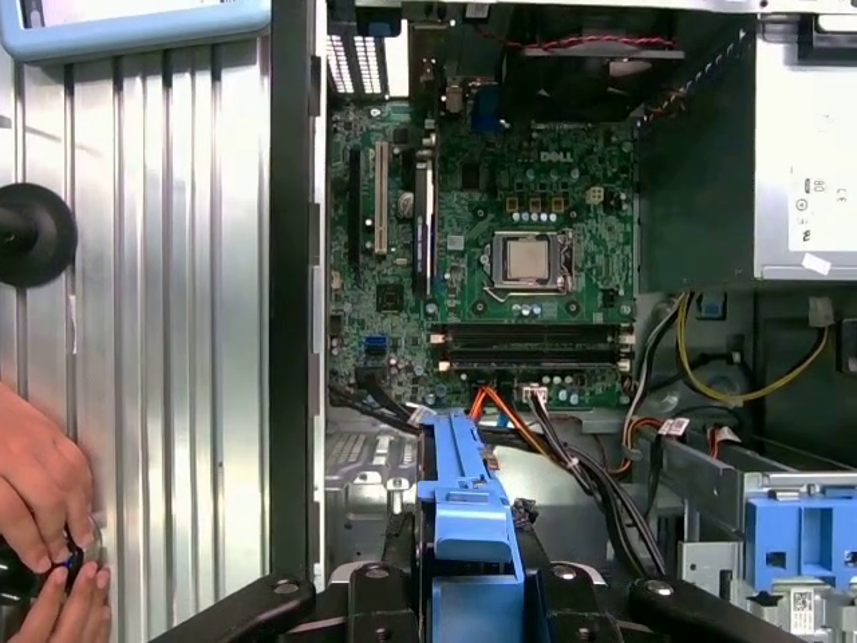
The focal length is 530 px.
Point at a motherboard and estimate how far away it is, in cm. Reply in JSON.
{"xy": [484, 261], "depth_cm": 41.8}
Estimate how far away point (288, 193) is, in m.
0.264
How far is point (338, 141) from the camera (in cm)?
41.7
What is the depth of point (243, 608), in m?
0.097
